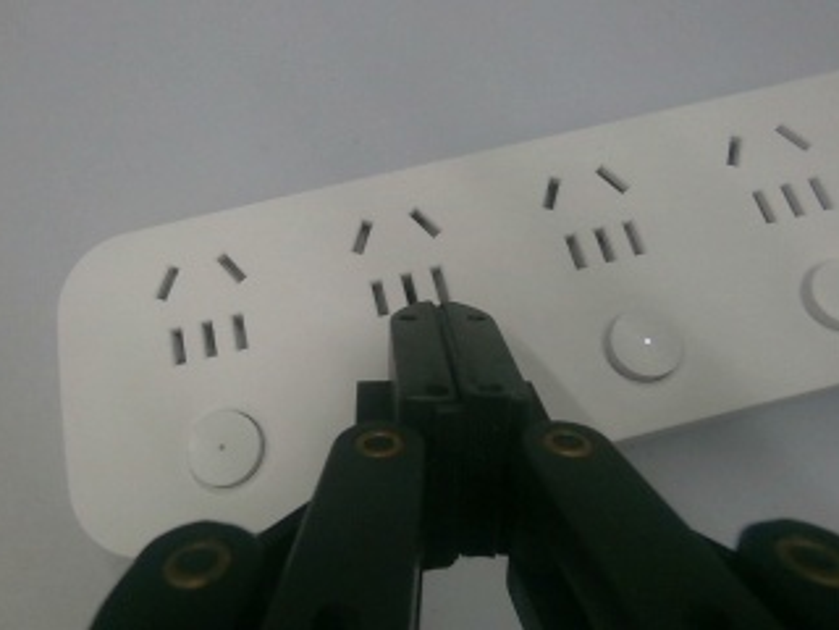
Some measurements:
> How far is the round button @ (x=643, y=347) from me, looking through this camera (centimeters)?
Approximately 10.9 cm.
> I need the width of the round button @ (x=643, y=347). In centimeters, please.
Approximately 1.4 cm.
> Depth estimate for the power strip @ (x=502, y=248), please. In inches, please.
Approximately 4.6 in.
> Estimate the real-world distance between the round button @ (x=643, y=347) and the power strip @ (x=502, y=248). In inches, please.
Approximately 1.3 in.
